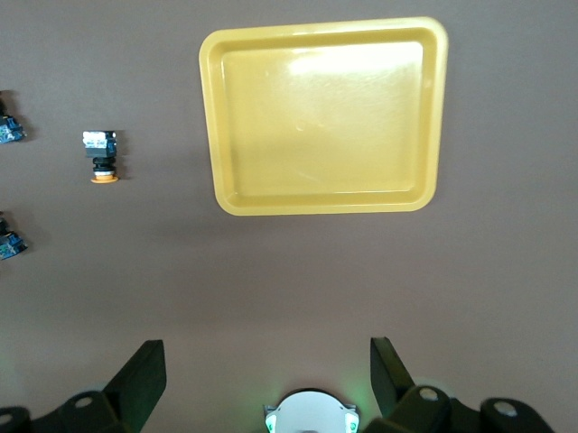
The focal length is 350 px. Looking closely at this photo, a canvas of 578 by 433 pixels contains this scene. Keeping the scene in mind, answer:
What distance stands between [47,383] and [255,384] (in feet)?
1.47

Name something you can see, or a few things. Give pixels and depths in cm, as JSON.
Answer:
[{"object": "yellow tray", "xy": [325, 118], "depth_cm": 51.5}]

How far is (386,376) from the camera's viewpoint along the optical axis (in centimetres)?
12.4

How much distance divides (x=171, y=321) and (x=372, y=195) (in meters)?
0.44

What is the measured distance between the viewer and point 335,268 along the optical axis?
59.6cm

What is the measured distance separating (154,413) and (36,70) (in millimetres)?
685

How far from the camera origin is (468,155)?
1.699 feet

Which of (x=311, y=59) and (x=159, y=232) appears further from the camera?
(x=159, y=232)

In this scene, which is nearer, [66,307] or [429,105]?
[429,105]

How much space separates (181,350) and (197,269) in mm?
186

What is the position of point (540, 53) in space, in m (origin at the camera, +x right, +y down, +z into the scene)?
(0.336, -0.222, 0.466)

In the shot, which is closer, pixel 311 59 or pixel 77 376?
pixel 311 59

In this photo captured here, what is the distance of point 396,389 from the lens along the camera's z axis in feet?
0.37

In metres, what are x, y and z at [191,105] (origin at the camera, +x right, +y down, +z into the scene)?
(-0.150, -0.170, 0.523)

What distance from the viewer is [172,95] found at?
52.0cm

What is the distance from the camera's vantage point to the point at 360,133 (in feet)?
1.70

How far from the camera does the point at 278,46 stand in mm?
483

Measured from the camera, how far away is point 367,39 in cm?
46.8
